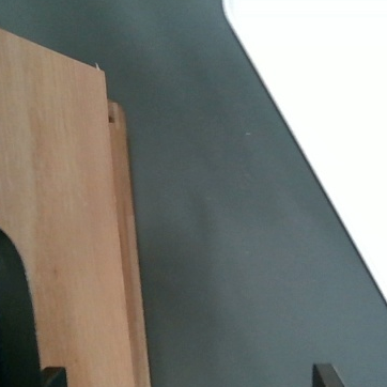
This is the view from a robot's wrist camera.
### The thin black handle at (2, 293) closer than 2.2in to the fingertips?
no

